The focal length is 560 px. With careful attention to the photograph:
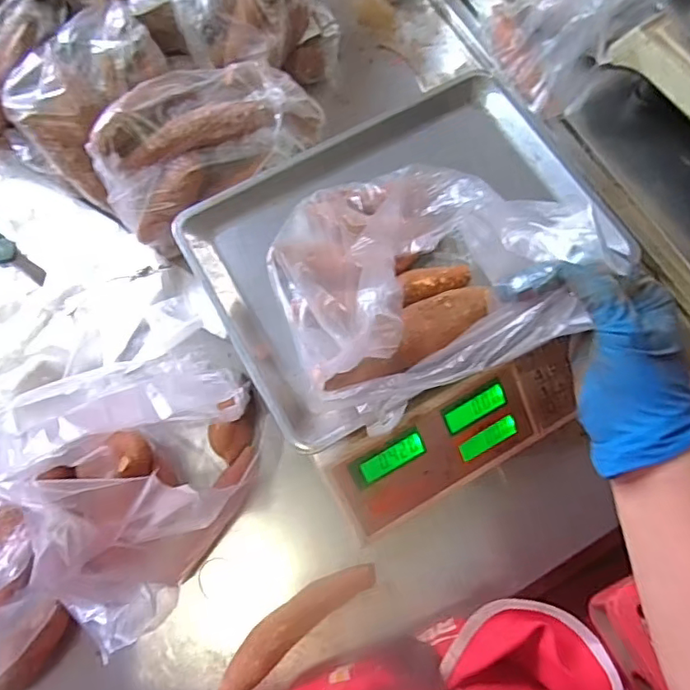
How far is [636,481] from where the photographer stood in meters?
0.313

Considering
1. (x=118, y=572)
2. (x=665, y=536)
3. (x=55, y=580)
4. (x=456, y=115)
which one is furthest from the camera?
(x=456, y=115)

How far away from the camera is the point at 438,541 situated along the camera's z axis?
51.4 centimetres

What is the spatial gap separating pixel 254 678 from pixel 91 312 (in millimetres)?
366

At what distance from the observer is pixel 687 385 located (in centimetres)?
29.3

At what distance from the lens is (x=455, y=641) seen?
373 millimetres

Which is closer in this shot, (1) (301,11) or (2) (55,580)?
(2) (55,580)

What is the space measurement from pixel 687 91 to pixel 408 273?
1.173 ft

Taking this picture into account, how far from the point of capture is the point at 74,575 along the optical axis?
15.01 inches

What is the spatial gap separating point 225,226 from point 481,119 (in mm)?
264

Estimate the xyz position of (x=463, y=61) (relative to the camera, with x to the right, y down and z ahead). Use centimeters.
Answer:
(14.5, -34.5, 68.4)

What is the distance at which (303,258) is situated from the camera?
0.437m

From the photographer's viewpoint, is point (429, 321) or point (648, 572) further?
point (429, 321)

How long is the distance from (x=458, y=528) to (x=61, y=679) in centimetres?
36.5

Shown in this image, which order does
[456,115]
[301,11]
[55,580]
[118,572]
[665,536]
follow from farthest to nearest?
[301,11], [456,115], [118,572], [55,580], [665,536]

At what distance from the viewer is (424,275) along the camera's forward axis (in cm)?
46.2

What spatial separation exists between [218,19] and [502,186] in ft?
1.063

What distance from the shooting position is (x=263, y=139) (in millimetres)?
538

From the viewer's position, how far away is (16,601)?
0.461 m

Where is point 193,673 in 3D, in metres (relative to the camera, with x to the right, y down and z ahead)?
(-0.128, 0.278, 0.477)

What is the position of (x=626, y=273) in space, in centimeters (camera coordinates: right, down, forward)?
(15.0, -3.8, 30.1)

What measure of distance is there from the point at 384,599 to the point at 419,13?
2.280ft

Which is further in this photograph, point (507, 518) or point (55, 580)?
point (507, 518)
